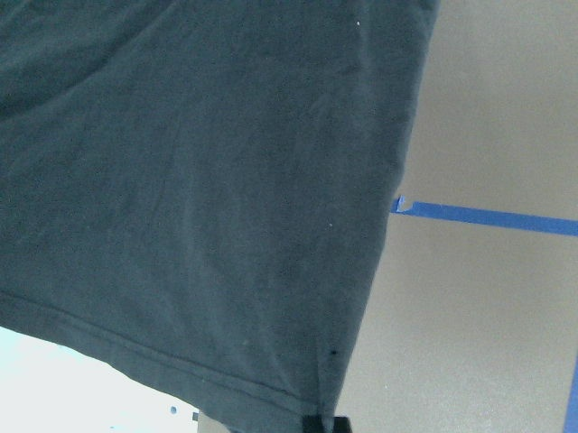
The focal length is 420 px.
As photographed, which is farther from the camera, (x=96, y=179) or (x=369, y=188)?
(x=96, y=179)

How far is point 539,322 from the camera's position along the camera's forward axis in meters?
0.272

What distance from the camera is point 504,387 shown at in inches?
10.96

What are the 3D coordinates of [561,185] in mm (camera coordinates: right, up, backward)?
(176, 19, -270)

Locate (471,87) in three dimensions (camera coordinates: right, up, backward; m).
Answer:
(0.122, 0.086, -0.280)

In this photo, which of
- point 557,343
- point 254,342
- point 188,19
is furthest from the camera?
point 188,19

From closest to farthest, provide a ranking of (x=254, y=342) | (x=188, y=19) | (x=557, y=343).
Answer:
(x=254, y=342), (x=557, y=343), (x=188, y=19)

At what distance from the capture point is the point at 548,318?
27.1cm

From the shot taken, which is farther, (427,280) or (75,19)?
(75,19)

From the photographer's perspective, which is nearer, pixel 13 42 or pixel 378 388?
pixel 378 388

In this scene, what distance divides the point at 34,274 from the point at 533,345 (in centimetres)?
33.2

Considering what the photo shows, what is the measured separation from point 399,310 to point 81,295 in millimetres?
213

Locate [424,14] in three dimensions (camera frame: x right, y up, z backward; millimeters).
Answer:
(89, 133, -277)

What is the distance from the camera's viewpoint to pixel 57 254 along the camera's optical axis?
10.99 inches

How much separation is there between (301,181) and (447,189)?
104mm

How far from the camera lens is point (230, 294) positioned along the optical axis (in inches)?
10.04

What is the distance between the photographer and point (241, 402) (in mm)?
236

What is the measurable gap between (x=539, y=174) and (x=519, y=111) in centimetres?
4.4

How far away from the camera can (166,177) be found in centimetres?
28.1

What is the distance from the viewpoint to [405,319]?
29.1cm

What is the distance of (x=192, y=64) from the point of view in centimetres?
29.6

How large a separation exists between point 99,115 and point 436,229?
9.89 inches

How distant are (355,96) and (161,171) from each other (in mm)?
139
